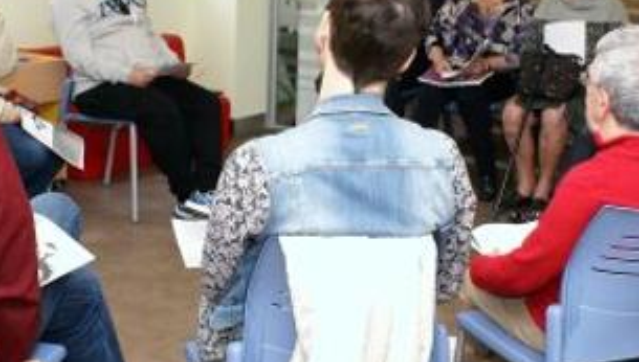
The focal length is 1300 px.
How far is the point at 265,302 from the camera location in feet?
7.79

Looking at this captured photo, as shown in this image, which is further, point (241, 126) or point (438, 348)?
point (241, 126)

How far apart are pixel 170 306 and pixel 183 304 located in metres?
0.05

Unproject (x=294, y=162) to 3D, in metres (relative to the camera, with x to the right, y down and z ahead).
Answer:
(-0.04, -0.03, 2.28)

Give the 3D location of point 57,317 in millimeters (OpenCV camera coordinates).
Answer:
(-602, 313, 2963)

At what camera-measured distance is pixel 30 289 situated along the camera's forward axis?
7.90 feet

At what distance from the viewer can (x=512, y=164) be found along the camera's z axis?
6012mm

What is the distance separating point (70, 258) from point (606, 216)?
112 centimetres

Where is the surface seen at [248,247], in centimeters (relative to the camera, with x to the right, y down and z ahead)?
(-13, 13, 242)

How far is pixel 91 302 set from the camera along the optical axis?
3001 mm

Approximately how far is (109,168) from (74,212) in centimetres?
284

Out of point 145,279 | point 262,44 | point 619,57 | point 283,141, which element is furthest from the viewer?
point 262,44

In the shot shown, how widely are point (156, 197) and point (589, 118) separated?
329 cm

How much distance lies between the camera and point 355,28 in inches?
91.5

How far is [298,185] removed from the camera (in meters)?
2.29

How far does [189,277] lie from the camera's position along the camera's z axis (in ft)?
15.7

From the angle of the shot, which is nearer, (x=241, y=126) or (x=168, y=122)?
(x=168, y=122)

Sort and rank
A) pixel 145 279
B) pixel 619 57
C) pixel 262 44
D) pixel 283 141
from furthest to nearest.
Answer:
pixel 262 44 > pixel 145 279 > pixel 619 57 > pixel 283 141

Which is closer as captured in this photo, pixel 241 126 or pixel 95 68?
pixel 95 68

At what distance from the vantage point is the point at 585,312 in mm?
2746

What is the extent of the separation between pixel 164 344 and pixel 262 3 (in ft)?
11.5

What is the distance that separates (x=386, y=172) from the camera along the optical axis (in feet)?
7.61

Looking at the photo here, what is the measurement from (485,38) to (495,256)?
131 inches
